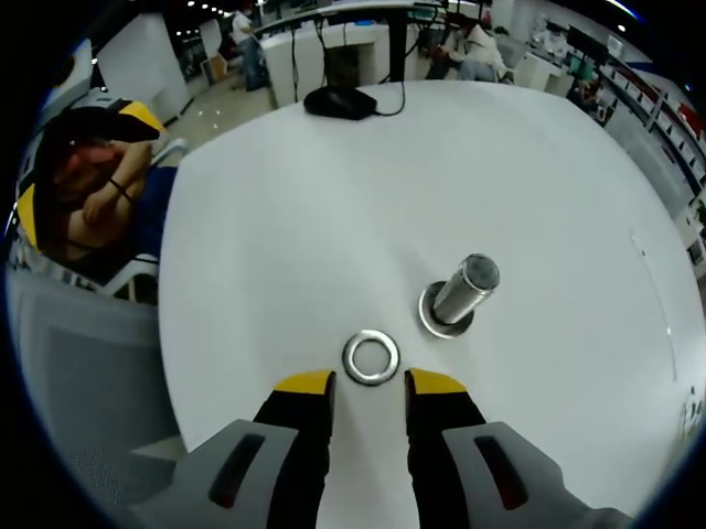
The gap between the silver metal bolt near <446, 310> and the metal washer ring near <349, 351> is 0.8 inches.
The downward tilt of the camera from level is 62°.
